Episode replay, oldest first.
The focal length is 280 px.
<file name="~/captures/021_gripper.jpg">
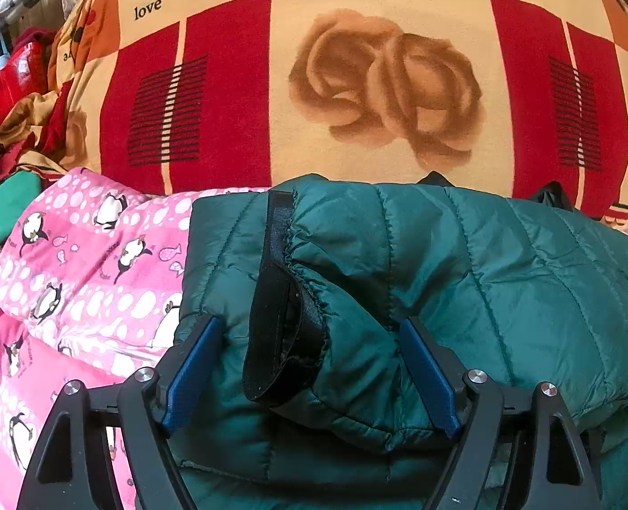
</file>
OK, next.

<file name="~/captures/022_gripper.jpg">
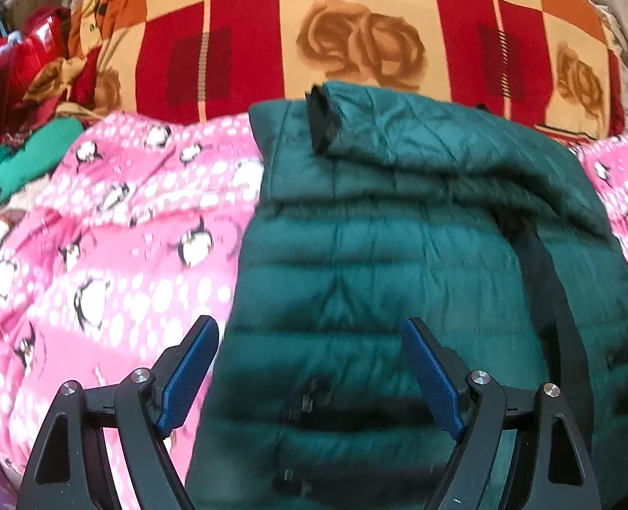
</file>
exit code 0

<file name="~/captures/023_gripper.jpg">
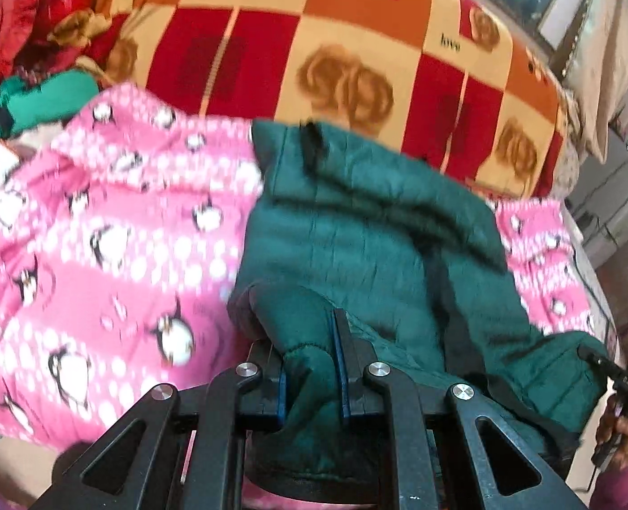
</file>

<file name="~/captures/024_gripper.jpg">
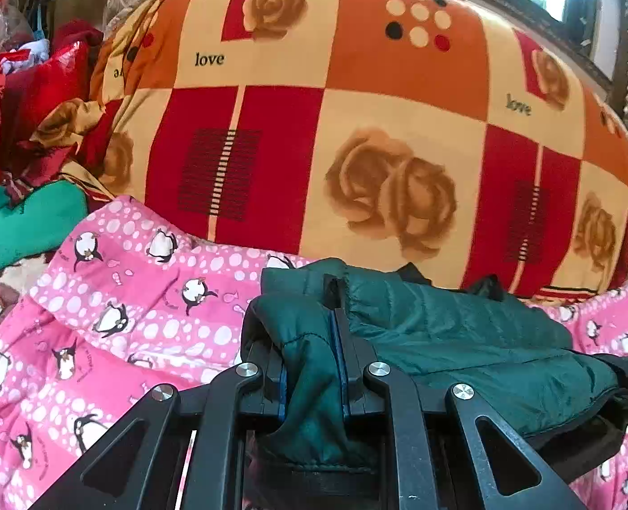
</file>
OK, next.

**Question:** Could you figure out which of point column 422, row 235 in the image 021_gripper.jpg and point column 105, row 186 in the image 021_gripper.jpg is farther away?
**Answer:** Point column 105, row 186 in the image 021_gripper.jpg

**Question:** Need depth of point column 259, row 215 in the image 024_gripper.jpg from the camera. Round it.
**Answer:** About 0.40 m

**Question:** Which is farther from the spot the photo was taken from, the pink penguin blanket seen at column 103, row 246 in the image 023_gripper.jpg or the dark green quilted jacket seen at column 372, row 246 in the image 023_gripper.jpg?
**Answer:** The dark green quilted jacket

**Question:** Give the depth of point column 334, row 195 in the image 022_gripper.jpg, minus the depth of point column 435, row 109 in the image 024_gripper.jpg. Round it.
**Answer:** -0.14 m

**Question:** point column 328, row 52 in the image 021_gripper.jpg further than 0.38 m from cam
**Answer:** Nope

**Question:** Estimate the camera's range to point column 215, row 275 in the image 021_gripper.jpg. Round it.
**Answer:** About 0.13 m

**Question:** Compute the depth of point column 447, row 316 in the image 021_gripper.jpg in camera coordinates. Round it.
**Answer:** About 0.11 m

